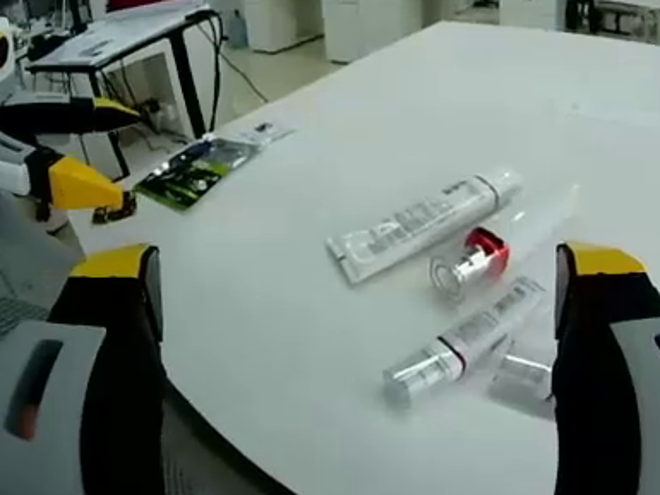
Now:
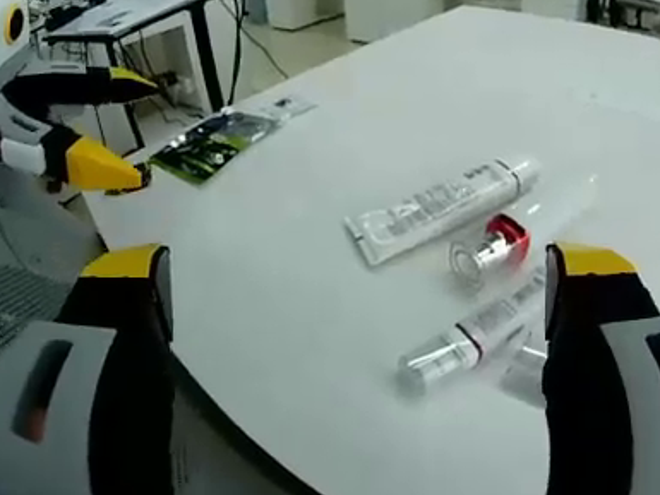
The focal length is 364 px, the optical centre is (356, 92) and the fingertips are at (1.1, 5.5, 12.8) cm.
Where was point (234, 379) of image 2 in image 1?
[223, 399]
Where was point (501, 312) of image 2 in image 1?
[482, 323]
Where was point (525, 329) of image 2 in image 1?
[508, 338]
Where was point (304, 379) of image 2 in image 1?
[291, 396]
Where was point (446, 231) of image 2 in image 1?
[426, 247]
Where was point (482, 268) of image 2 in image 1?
[462, 281]
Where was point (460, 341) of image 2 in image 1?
[442, 353]
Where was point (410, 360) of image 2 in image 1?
[395, 373]
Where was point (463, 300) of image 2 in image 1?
[444, 313]
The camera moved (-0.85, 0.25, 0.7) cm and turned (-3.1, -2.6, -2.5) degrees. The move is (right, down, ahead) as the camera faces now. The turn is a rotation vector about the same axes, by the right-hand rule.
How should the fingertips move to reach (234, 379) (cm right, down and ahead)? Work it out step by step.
Match in image 1: (223, 399)
Lens distortion: too large to triangulate
Estimated depth ≈ 17.1 cm
Right of the camera ≈ -7.9 cm
Down from the camera ≈ 18.7 cm
From the fingertips = (right, down, depth) - fingertips = (-7.9, 18.7, 17.1) - (1.1, 5.5, 12.8) = (-9.0, 13.2, 4.3) cm
Would closing now pinch that exact spot? no
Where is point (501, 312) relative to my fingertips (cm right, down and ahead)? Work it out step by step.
Match in image 1: (482, 323)
Lens distortion: too large to triangulate
Estimated depth ≈ 18.6 cm
Right of the camera ≈ 9.2 cm
Down from the camera ≈ 14.0 cm
From the fingertips = (right, down, depth) - fingertips = (9.2, 14.0, 18.6) - (1.1, 5.5, 12.8) = (8.1, 8.5, 5.8) cm
Would closing now pinch that exact spot? no
